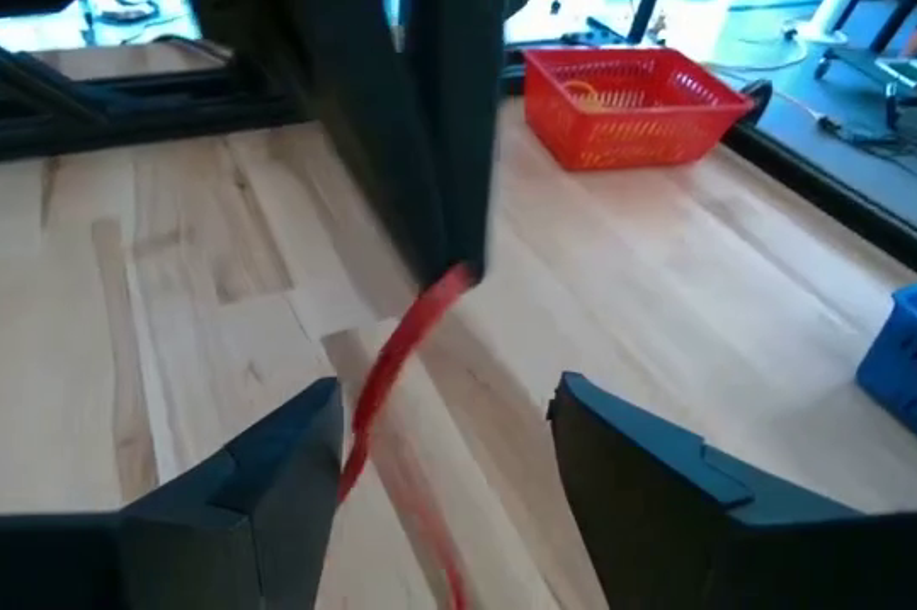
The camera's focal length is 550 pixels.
**sideways offset the blue basket at 895,374 vs gripper**
right by 24.5 centimetres

**What's the distance from my viewpoint to the blue basket at 895,374?**
around 28.3 centimetres

